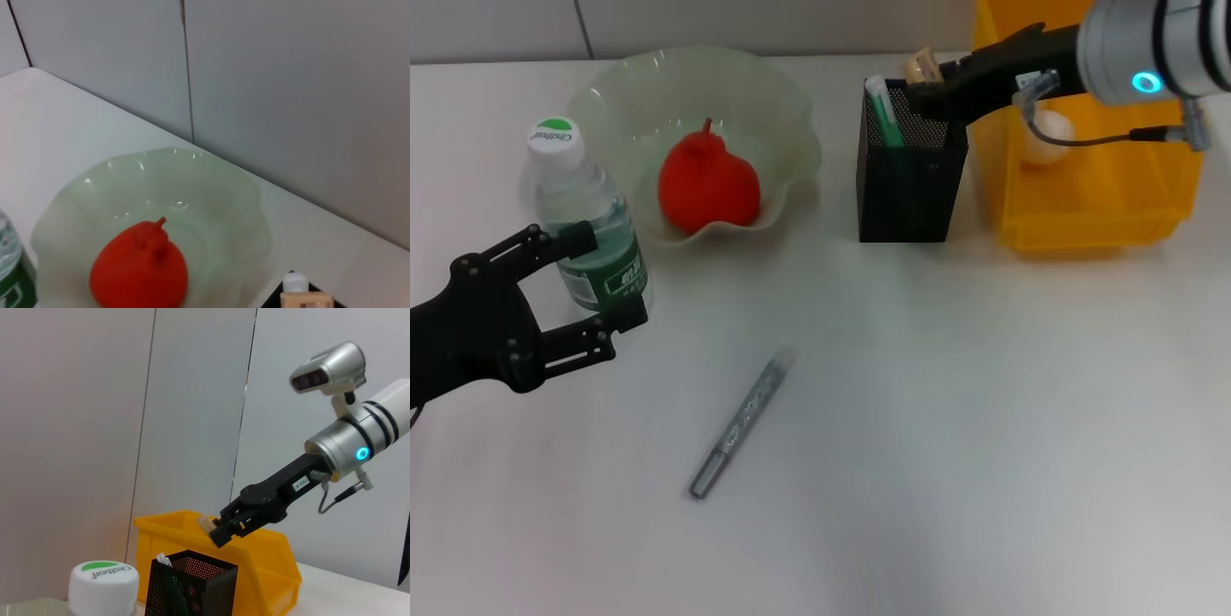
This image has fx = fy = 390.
camera to the holder at (192, 583) distance pls Answer: ~393 millimetres
how far the spot at (35, 487) from the spot at (58, 328) Answer: ~193 millimetres
Out of the spot at (35, 487) and the spot at (280, 319), which one is the farther away? Answer: the spot at (280, 319)
In this picture, how far from the camera is the spot at (55, 518)? Answer: ~507 millimetres
How far do you reckon the spot at (313, 322) is from the spot at (55, 518)? Answer: ~738 millimetres
